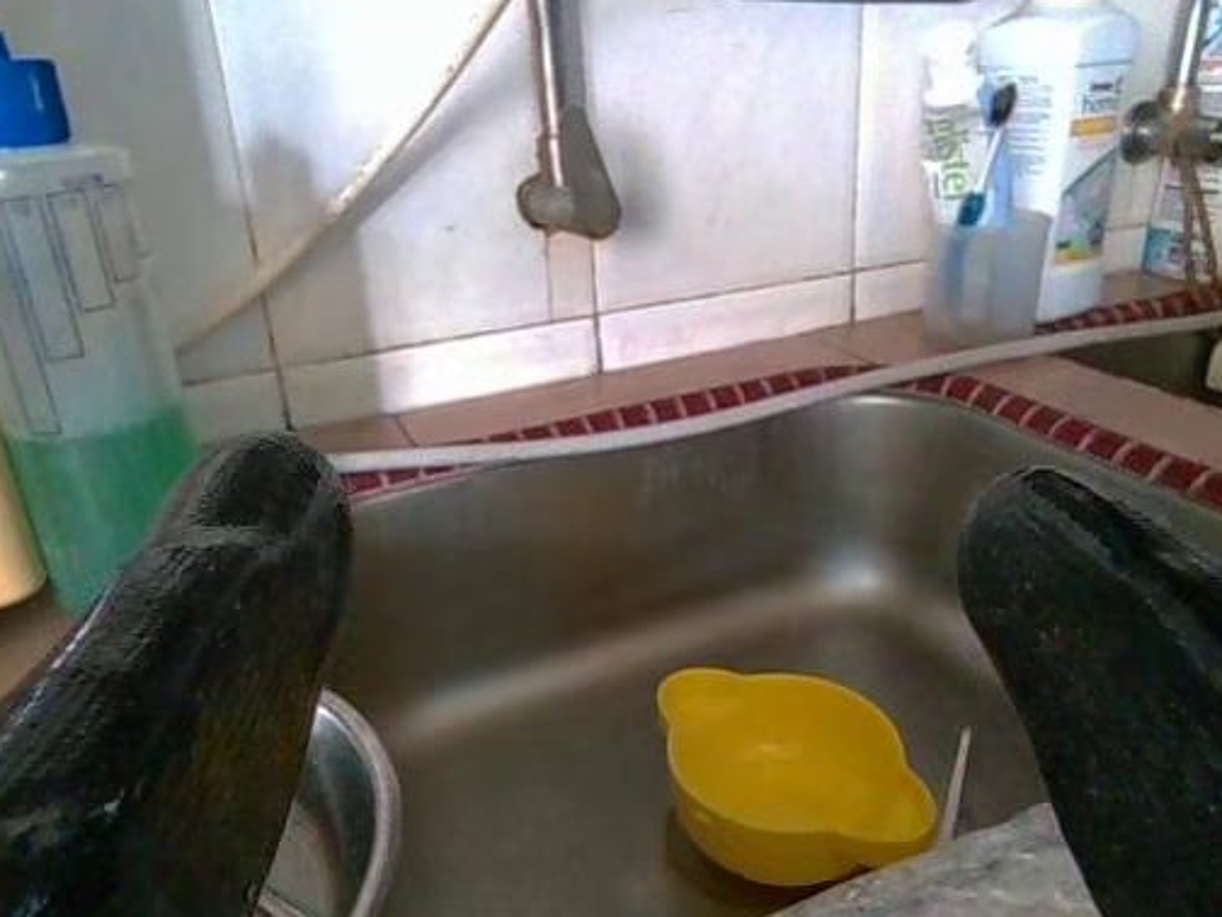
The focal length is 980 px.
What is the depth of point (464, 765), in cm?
50.4
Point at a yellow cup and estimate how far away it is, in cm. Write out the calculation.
Position in the image: (784, 772)
Edges: (672, 777), (917, 777)
Size in pixels = 917 - 672 = 245 px
Real size ≈ 10.5 cm
Depth = focal length × real size / size in pixels = 980 × 10.5 / 245 = 42.0 cm
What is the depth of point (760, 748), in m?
0.460
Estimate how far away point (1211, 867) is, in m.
0.066
